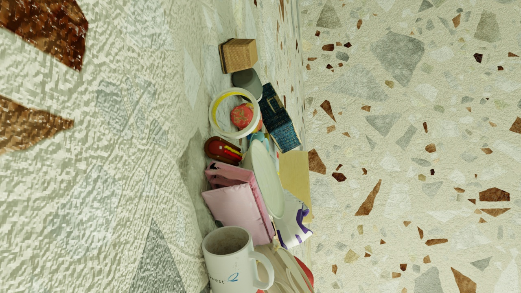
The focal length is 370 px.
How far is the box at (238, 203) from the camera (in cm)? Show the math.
Opposite edges: (223, 162), (254, 245)
True size ≈ 16.6 cm
Size in pixels = √((254 − 223)² + (245 − 162)²) = 89 px
Depth = focal length × true size ÷ size in pixels = 370 × 16.6 ÷ 89 = 69.0 cm
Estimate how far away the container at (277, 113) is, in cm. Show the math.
Opposite edges: (263, 86), (293, 148)
True size ≈ 20.2 cm
Size in pixels = √((293 − 263)² + (148 − 86)²) = 69 px
Depth = focal length × true size ÷ size in pixels = 370 × 20.2 ÷ 69 = 108.3 cm
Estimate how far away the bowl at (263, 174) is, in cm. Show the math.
Opposite edges: (248, 149), (283, 213)
True size ≈ 15.8 cm
Size in pixels = √((283 − 248)² + (213 − 149)²) = 73 px
Depth = focal length × true size ÷ size in pixels = 370 × 15.8 ÷ 73 = 80.1 cm
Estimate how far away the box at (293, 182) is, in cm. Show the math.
Opposite edges: (298, 150), (303, 223)
True size ≈ 25.3 cm
Size in pixels = √((303 − 298)² + (223 − 150)²) = 73 px
Depth = focal length × true size ÷ size in pixels = 370 × 25.3 ÷ 73 = 128.2 cm
